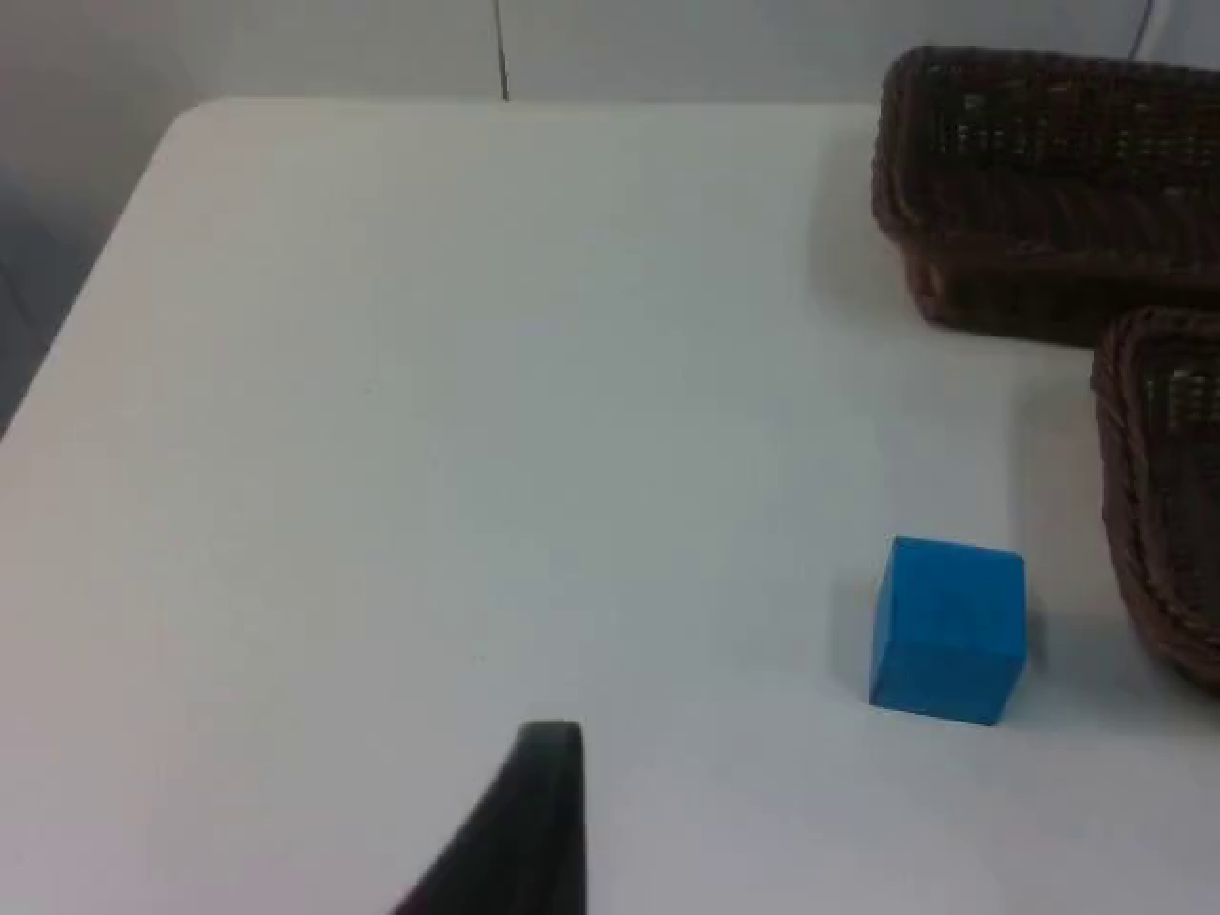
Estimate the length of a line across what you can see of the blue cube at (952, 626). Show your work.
True size ≈ 6.7 cm
Opposite edges: (939, 717), (964, 545)
Apparent size = √((964 - 939)² + (717 - 545)²) = 174 px
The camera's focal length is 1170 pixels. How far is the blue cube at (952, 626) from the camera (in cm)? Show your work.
Depth = focal length · true size / apparent size = 1170 · 6.7 / 174 = 45.1 cm
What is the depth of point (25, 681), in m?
0.468
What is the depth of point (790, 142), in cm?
73.2
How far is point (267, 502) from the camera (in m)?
0.531
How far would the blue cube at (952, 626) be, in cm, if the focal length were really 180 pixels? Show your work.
Depth = focal length · true size / apparent size = 180 · 6.7 / 174 = 6.9 cm
